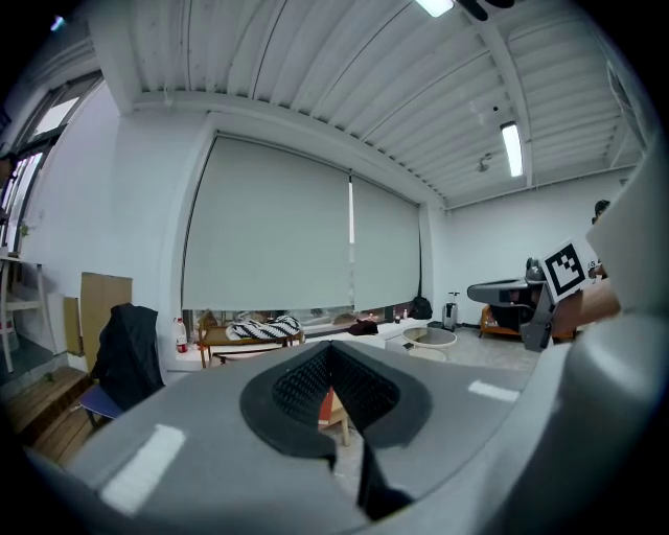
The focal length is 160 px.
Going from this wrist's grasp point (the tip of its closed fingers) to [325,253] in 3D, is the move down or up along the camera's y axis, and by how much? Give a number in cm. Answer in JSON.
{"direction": "up", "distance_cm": 16.4}

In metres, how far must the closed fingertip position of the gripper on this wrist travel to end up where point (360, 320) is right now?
1.989

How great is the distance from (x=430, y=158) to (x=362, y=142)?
113.6 cm

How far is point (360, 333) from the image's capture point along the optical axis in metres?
1.763

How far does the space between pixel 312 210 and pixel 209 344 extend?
152.9 centimetres

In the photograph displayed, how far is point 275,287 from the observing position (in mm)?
1447

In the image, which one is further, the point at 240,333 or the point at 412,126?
the point at 412,126

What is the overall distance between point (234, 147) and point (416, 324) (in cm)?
340.2

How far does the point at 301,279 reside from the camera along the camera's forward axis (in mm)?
1581

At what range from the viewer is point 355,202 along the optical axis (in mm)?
2030

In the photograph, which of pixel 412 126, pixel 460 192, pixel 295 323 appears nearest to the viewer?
pixel 295 323

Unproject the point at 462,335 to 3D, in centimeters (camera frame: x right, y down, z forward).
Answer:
(254.0, 137.8, 228.5)

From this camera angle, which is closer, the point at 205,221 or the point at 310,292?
the point at 205,221

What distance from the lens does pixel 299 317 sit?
1.721 m

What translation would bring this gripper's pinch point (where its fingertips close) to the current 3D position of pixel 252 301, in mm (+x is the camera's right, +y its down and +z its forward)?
(-696, 295, 1223)

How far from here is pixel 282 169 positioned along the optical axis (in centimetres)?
155.9

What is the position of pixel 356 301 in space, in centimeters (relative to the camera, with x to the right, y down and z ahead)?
(35.5, 47.2, 189.1)

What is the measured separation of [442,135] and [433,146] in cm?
24.2

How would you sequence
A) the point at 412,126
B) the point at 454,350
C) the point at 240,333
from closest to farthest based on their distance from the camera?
the point at 240,333
the point at 412,126
the point at 454,350

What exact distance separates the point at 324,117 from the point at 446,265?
11.608 feet

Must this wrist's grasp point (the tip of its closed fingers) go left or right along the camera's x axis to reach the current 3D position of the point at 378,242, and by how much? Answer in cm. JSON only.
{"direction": "right", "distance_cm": 72.2}

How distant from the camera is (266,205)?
1.454 meters

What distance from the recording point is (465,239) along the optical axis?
9.395 ft

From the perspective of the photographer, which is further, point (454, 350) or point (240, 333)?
point (454, 350)

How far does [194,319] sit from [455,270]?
4657 mm

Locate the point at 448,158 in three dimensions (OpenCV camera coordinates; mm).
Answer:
(1890, -1647, 1829)

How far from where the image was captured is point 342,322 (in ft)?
6.608
